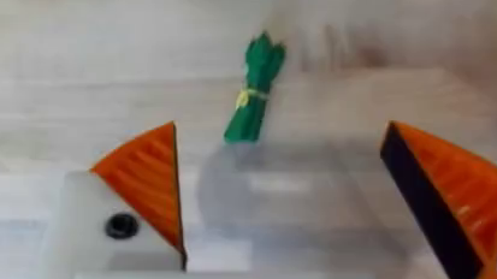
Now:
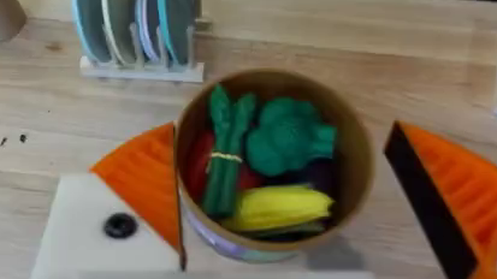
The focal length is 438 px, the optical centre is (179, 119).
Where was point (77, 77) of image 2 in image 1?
out of view
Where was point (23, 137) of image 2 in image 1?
out of view
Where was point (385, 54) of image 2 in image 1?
out of view
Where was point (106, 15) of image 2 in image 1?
out of view
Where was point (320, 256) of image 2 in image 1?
out of view
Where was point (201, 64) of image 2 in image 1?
out of view
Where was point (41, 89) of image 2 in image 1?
out of view
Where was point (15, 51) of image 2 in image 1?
out of view
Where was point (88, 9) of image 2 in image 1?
out of view
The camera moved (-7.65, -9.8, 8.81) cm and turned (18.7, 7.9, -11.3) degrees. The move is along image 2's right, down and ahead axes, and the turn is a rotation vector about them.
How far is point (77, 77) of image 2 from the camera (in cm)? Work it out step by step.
In image 1: out of view, so can't triangulate
Depth ≈ 46.5 cm
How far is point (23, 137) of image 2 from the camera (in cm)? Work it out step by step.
In image 1: out of view, so can't triangulate
Depth ≈ 43.5 cm
